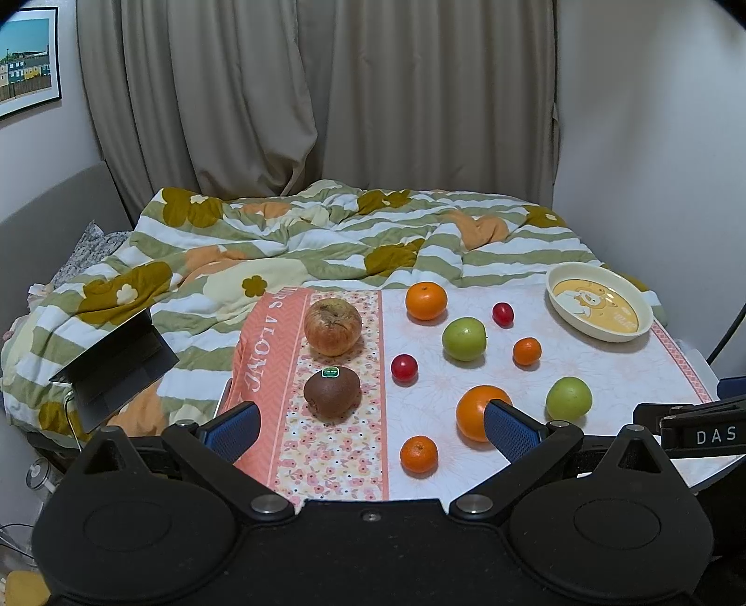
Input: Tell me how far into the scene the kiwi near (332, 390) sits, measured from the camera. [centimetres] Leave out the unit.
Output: 35.2
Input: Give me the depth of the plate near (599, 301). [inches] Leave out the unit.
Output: 19.6
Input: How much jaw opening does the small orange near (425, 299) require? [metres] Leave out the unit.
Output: 0.057
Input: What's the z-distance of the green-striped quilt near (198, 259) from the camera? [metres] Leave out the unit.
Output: 0.944
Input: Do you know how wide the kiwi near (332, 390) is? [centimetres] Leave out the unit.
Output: 6.0
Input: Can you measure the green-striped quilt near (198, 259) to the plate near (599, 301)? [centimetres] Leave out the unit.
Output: 102.3
